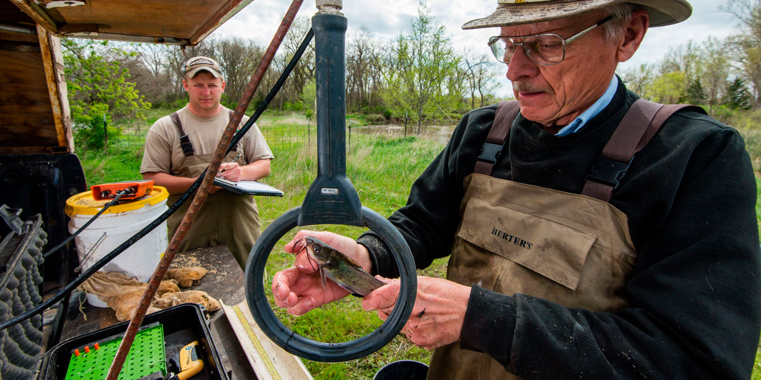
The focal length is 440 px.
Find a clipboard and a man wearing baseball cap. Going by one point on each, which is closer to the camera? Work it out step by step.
Clipboard: pixel (248, 188), depth ≈ 179.3 cm
Man wearing baseball cap: pixel (195, 153), depth ≈ 206.6 cm
Depths: 179.3 < 206.6
Answer: clipboard
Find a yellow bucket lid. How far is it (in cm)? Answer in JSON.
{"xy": [96, 206], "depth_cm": 124.4}
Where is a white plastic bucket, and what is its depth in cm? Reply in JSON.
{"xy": [119, 233], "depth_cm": 126.7}
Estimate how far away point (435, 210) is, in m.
1.17
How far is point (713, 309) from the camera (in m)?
0.74
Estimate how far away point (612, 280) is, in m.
0.87
